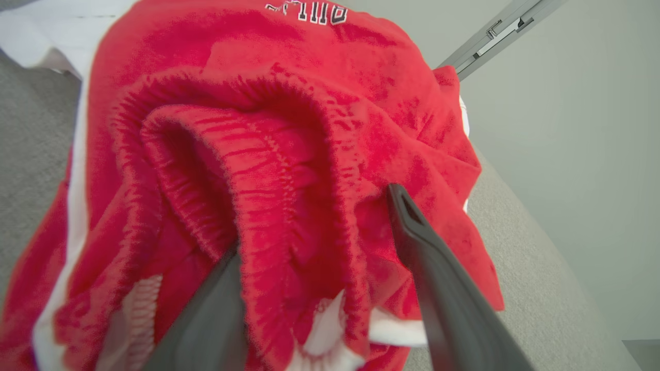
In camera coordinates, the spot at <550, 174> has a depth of 55.7 centimetres.
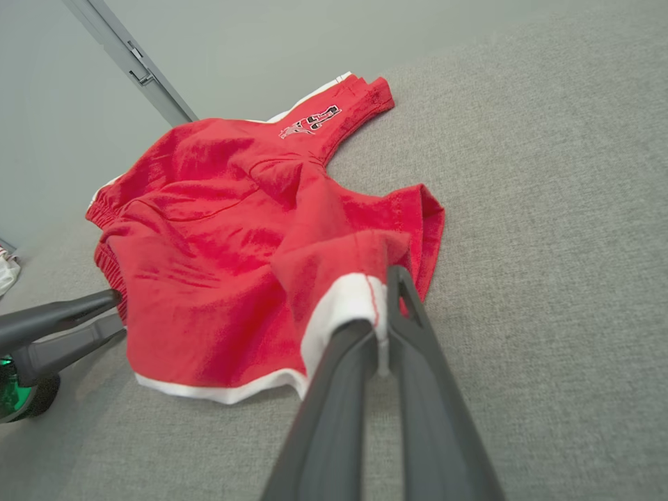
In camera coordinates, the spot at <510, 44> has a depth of 25.7 centimetres.
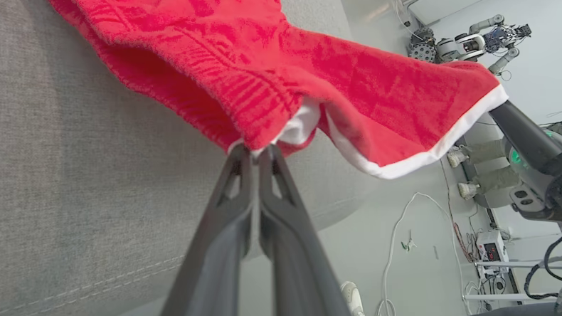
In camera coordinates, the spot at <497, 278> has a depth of 282.2 centimetres.
